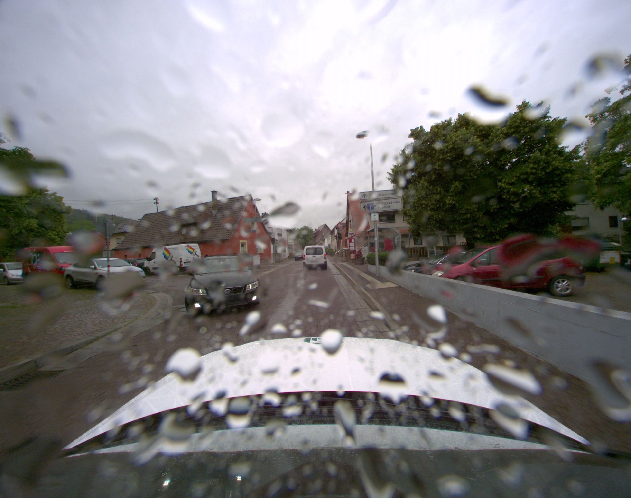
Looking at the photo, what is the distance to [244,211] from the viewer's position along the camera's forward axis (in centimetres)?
2580

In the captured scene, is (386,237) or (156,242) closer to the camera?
(386,237)

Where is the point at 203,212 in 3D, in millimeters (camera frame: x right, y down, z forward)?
(-13633, -4042, 27732)

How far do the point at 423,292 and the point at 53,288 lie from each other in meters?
18.4

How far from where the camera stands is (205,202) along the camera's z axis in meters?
28.9

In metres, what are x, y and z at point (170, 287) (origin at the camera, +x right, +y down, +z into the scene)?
(-7.22, 1.88, 11.39)

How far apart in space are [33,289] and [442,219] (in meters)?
22.8

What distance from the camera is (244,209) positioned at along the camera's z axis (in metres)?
25.6

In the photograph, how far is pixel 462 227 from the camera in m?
12.9

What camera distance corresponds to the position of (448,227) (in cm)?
1340

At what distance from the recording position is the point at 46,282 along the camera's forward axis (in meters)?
14.2

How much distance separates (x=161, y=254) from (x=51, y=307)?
45.4 feet

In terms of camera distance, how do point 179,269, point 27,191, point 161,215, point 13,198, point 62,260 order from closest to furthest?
point 13,198
point 27,191
point 62,260
point 179,269
point 161,215

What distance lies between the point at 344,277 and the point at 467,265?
18.3 ft

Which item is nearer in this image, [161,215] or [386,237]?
[386,237]

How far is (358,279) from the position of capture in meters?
9.84

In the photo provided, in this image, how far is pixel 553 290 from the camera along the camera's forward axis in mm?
6751

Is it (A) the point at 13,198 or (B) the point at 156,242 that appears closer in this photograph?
(A) the point at 13,198

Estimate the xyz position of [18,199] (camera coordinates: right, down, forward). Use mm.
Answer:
(-11881, -1885, 9302)

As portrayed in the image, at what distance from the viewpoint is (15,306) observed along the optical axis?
7612 millimetres

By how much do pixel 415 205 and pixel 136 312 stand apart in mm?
13574

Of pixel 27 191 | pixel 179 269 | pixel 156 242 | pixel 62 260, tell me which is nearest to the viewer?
pixel 27 191

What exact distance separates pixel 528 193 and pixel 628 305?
7185 millimetres
